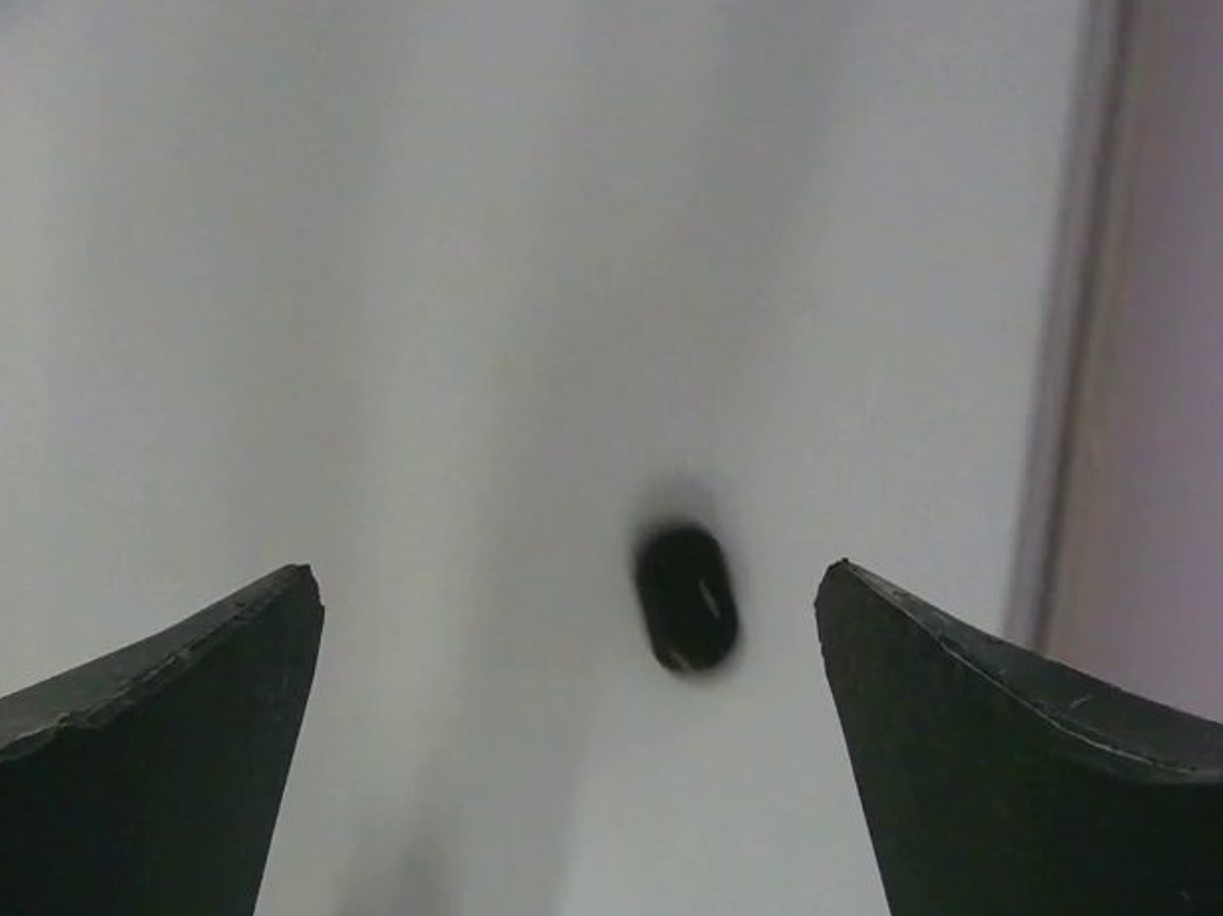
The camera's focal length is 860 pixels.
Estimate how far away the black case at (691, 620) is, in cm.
35.7
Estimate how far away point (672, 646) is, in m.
0.352
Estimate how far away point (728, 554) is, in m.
0.368
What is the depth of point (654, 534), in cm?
36.6
